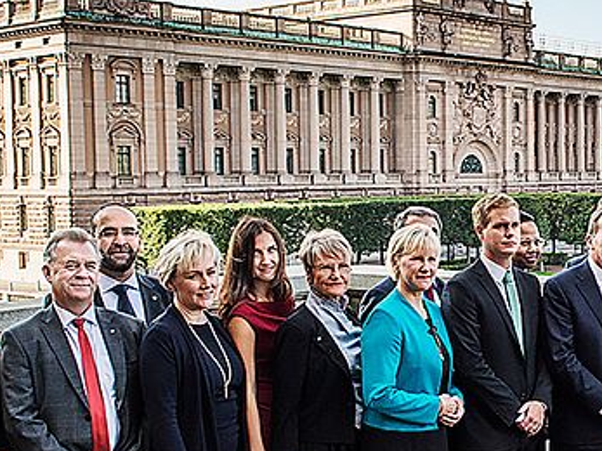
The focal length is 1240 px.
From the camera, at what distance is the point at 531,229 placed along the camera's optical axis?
7234 mm

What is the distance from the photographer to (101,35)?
76.3 m

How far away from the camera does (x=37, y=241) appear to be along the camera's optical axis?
7638cm

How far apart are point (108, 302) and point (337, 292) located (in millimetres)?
1451

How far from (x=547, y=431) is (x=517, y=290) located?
793 mm

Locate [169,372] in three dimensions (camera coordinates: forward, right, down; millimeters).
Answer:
(5371, -547, 623)

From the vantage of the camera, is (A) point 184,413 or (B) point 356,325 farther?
(B) point 356,325

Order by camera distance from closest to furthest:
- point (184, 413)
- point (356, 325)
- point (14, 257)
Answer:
point (184, 413)
point (356, 325)
point (14, 257)

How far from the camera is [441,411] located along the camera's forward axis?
5686 millimetres

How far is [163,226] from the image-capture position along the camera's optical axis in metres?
65.0

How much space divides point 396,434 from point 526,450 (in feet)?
2.92

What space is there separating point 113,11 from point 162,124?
285 inches

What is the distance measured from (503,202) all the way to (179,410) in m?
1.92

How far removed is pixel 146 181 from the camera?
3123 inches

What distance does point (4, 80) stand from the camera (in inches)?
3117

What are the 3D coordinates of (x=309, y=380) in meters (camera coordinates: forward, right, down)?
(5.74, 0.04, 0.72)

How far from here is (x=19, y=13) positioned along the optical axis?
78086 mm

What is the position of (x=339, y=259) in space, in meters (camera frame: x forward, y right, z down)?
(5.87, 0.18, 0.16)

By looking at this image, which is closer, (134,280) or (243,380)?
(243,380)

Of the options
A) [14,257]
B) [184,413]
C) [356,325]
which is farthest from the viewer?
[14,257]

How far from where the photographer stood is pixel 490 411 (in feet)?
19.4

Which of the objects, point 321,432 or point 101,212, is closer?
point 321,432

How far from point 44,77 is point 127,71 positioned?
16.0 ft
